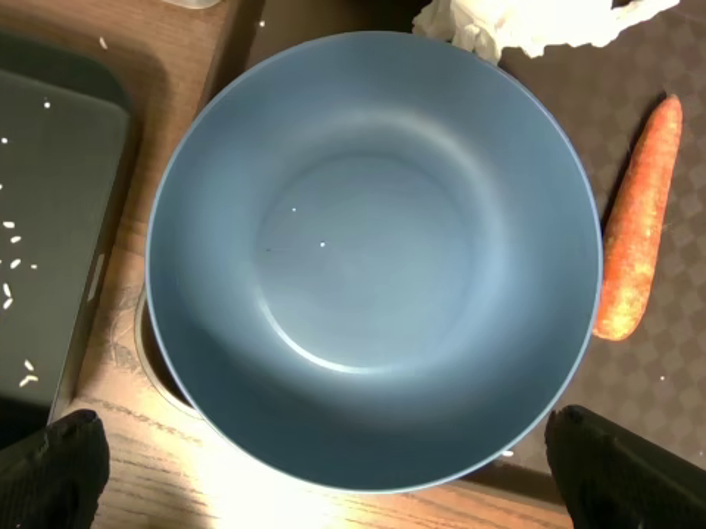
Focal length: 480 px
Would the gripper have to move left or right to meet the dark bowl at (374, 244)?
right
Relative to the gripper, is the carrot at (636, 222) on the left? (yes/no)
No.
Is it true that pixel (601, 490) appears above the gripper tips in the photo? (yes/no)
No.
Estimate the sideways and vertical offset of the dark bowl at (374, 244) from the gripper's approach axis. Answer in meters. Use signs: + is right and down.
(0.027, 0.029)
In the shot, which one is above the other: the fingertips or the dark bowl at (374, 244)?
The dark bowl at (374, 244).
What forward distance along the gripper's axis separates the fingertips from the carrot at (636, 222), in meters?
0.159
